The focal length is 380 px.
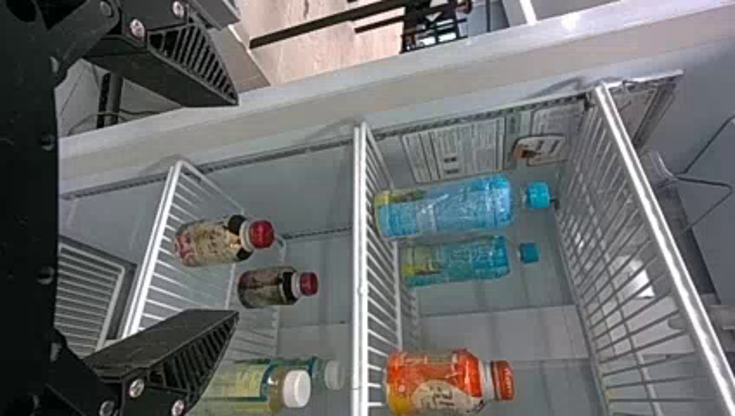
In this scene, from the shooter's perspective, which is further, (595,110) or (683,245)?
(683,245)

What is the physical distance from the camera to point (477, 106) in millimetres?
481

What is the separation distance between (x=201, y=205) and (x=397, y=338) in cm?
36.3

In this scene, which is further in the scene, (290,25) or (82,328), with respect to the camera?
(290,25)

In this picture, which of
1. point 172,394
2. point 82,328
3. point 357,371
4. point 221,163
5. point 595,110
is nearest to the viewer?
point 172,394

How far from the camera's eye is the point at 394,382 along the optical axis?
398 mm

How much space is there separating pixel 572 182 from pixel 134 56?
0.602 meters

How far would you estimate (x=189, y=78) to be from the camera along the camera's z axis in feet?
0.465

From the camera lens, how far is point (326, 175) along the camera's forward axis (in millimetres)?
611

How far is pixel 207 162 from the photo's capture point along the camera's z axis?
1.851 feet

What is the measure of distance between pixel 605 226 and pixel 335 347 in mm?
499

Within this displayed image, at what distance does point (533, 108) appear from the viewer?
1.581 feet

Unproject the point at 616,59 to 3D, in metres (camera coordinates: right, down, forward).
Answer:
(0.272, -0.164, 0.418)

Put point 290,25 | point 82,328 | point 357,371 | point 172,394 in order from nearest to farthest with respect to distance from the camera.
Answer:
point 172,394 < point 357,371 < point 82,328 < point 290,25

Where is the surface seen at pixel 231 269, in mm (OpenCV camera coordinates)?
(-248, 111, 657)

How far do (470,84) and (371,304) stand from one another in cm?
28.5

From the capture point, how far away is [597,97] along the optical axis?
16.27 inches

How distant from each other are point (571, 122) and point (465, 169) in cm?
16.4

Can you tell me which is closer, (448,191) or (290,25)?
(448,191)

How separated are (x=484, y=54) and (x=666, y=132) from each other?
320 mm

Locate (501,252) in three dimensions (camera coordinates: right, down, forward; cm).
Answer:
(18.6, 6.7, 54.4)

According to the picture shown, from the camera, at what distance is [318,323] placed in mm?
748

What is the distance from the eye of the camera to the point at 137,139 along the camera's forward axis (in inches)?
20.30
